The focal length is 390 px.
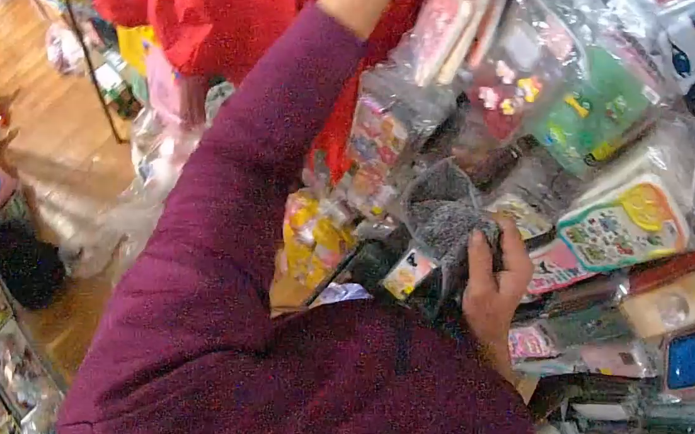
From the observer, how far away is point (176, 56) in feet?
1.545

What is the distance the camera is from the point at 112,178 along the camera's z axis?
5.838 feet

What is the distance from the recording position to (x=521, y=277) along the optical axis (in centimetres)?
32.1

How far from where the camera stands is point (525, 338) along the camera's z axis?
706mm

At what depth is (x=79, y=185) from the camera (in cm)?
170.9

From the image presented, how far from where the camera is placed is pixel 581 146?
0.352m

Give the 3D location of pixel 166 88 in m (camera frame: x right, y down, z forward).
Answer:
(-0.481, -0.352, 0.927)

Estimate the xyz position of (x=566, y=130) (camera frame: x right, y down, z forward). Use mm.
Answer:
(236, -85, 355)

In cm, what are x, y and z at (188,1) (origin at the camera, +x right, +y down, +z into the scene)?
(-19.6, -28.4, 41.8)

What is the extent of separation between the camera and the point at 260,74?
0.887 ft

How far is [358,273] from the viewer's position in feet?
3.651

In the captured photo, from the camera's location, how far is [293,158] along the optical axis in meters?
0.289
